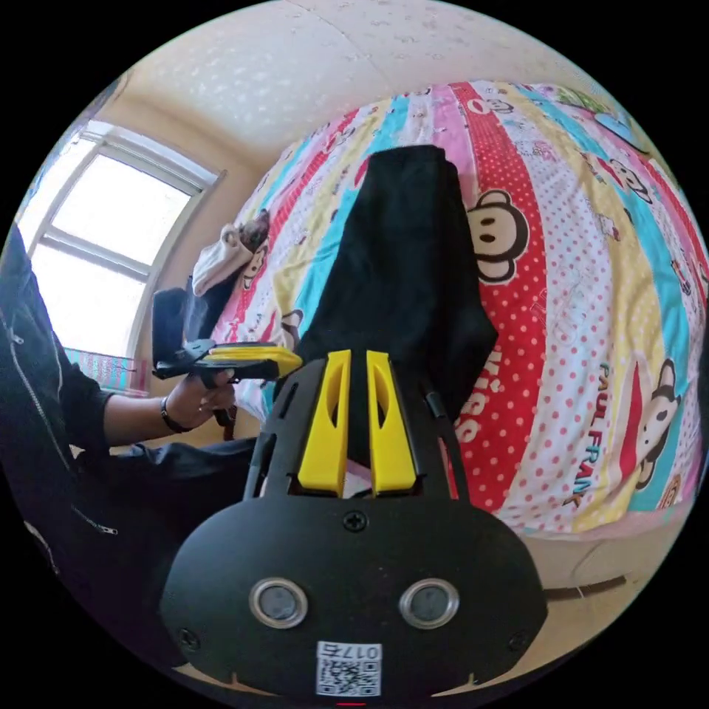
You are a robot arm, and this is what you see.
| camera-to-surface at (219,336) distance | 24 inches. |
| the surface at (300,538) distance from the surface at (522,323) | 11 inches. |
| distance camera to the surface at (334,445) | 3 inches. |
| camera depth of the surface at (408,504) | 2 inches. |
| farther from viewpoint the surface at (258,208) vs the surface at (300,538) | The surface at (258,208). |
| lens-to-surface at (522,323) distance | 7 inches. |
